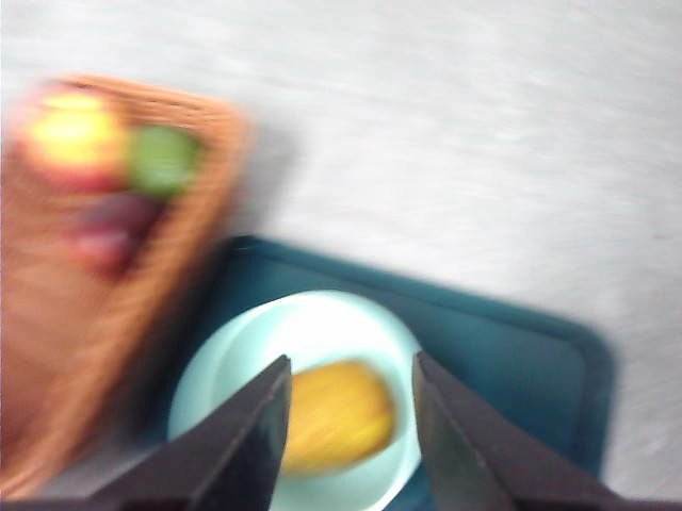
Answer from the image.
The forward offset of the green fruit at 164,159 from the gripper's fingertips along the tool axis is twenty-one centimetres.
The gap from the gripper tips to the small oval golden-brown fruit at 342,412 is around thirteen centimetres.
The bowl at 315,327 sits fifteen centimetres from the gripper's fingertips.
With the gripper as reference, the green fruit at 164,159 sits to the left.
